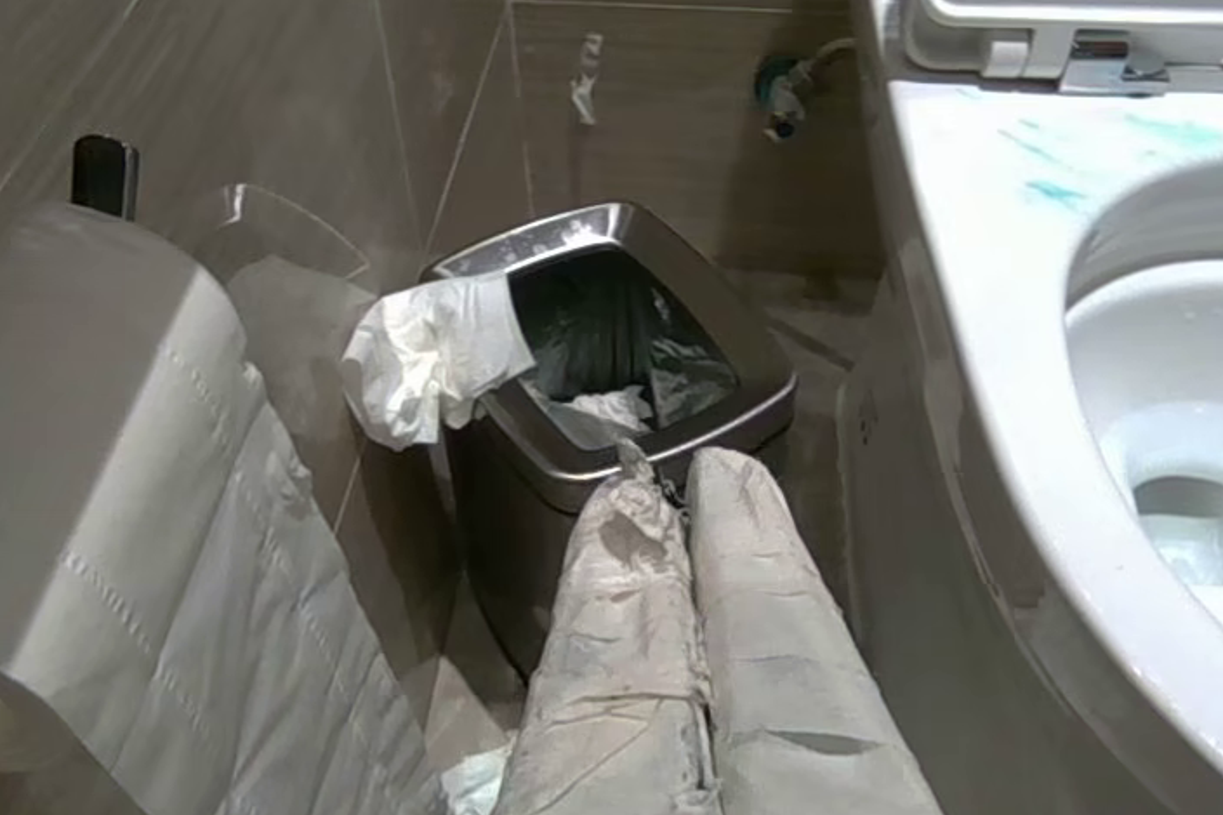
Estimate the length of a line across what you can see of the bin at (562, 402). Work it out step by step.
Actual span ≈ 22.2 cm
Edge pixels: (454, 491), (722, 273)
Span in pixels = √((722 - 454)² + (491 - 273)²) = 345 px
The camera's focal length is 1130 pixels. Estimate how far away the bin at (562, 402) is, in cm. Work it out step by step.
Depth = focal length × actual span / span in pixels = 1130 × 22.2 / 345 = 72.7 cm
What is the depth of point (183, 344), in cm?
24.3
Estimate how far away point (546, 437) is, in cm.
64.9
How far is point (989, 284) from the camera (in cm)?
52.2
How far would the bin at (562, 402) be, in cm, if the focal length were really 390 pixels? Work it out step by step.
Depth = focal length × actual span / span in pixels = 390 × 22.2 / 345 = 25.1 cm
